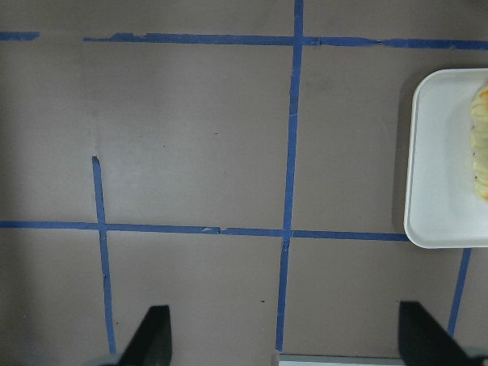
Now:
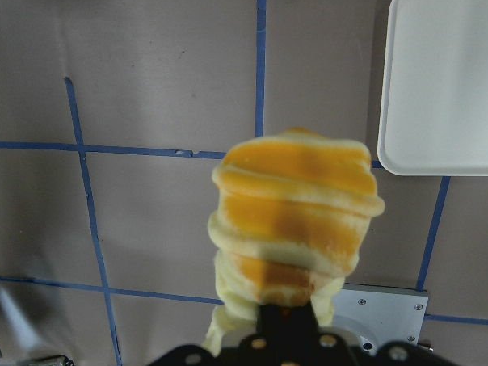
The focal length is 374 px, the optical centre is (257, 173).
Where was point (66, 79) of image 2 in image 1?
[93, 158]
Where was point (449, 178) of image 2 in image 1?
[470, 251]
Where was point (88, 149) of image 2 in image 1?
[110, 227]
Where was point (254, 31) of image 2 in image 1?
[286, 115]
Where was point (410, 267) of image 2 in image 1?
hidden
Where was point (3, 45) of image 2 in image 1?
[29, 125]
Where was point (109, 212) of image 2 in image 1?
[126, 293]
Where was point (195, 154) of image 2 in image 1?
[222, 231]
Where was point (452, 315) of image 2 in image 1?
out of view
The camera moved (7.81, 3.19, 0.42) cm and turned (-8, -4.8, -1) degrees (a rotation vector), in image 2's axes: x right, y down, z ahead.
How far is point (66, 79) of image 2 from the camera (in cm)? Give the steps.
Same point in image 1: (93, 158)
Lens distortion: small
With the camera's turn undone = (93, 158) rotated by (8, 4.8, 1) degrees = (128, 104)
Parallax in x = 128 - 66 = 62 px
Pixels from centre = 128 - 257 = -129 px
Depth = (focal length · move right - pixels from centre · move ahead) / parallax = (374 · 7.81 - (-129) · 0.42) / 62 = (2920.94 - (-54.18)) / 62 = 2975.12 / 62 = 48.0 cm
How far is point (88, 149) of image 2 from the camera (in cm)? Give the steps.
Same point in image 1: (110, 227)
Lens distortion: small
With the camera's turn undone = (110, 227) rotated by (8, 4.8, 1) degrees = (146, 171)
Parallax in x = 146 - 88 = 58 px
Pixels from centre = 146 - 257 = -111 px
Depth = (focal length · move right - pixels from centre · move ahead) / parallax = (374 · 7.81 - (-111) · 0.42) / 58 = (2920.94 - (-46.62)) / 58 = 2967.56 / 58 = 51.2 cm
